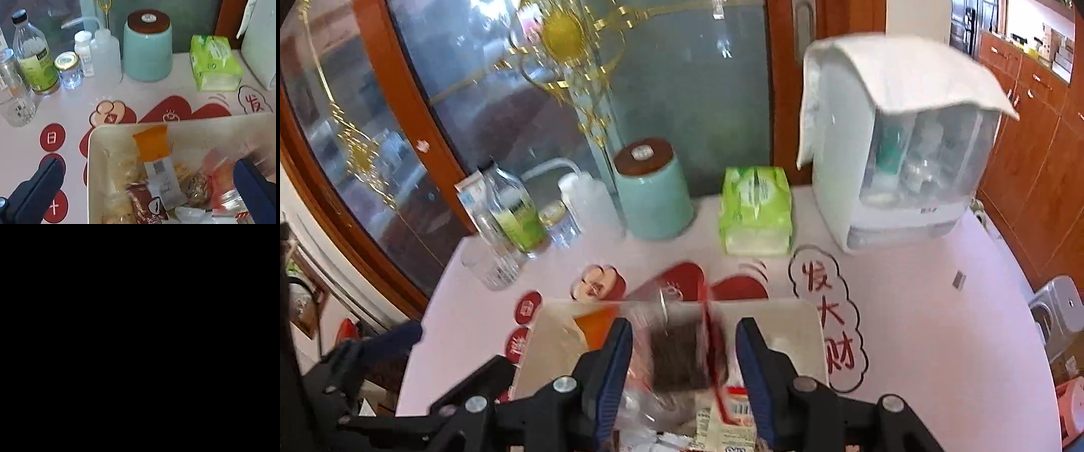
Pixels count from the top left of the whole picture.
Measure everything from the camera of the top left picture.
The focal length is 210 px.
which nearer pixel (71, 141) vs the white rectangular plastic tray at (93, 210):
white rectangular plastic tray at (93, 210)
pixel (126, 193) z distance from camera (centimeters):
28.3
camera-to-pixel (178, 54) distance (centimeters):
52.5
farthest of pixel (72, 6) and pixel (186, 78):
pixel (186, 78)
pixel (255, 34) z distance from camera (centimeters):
41.5
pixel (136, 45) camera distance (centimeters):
39.3
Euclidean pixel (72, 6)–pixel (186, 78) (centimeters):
31.0
